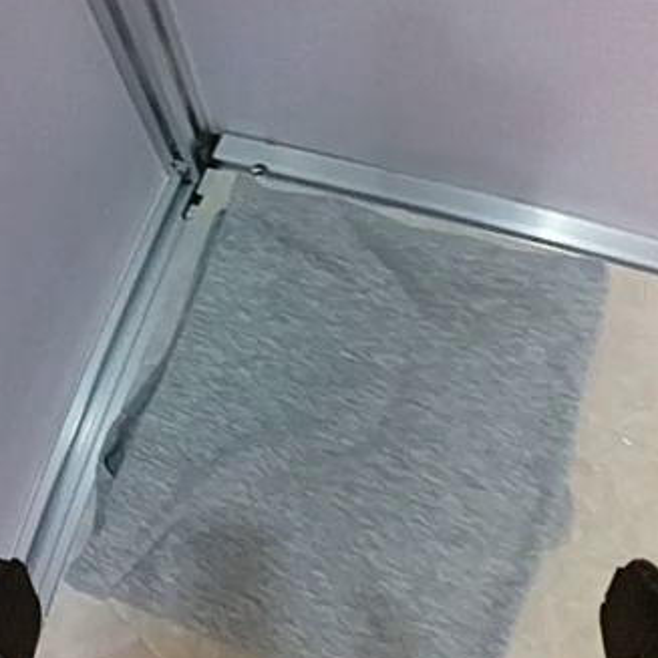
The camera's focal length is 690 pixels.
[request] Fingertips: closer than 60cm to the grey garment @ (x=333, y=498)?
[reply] yes
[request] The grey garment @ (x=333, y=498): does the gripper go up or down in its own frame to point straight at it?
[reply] down
